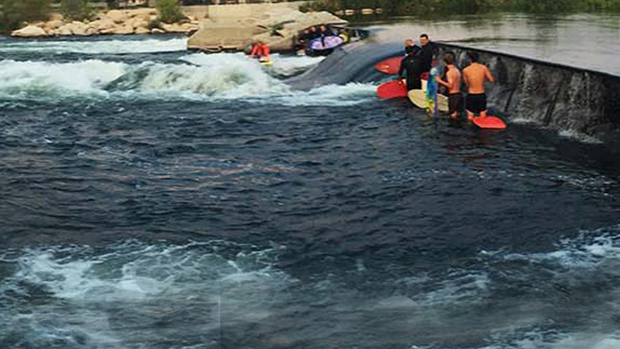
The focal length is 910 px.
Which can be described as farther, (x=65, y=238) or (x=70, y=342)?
(x=65, y=238)

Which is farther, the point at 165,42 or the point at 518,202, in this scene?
the point at 165,42

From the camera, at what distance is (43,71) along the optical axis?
30262 mm

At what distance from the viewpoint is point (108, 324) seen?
361 inches

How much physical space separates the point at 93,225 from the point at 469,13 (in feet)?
182

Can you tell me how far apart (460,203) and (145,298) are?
527cm

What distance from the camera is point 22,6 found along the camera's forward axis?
202 feet

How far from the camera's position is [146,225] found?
1263 centimetres

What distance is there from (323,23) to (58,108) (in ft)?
64.8

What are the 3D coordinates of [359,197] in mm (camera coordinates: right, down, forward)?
(758, 333, 13822)

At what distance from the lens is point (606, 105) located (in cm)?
1775

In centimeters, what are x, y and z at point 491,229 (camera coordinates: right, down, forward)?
(240, 73, 1199)

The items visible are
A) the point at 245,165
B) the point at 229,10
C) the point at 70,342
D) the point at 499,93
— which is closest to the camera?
the point at 70,342

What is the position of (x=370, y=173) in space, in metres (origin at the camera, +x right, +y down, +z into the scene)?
(1.03, -0.02, 15.38)

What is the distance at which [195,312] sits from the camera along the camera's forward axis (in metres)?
9.41

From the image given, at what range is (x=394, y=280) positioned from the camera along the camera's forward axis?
1018 centimetres

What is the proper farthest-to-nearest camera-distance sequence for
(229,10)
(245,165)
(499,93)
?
(229,10) > (499,93) > (245,165)

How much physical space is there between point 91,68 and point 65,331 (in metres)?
21.5

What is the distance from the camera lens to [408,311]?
923 centimetres

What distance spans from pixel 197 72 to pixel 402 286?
18029mm

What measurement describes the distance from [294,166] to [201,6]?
61.9m

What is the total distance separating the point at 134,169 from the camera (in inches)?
638

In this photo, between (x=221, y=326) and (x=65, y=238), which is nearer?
(x=221, y=326)
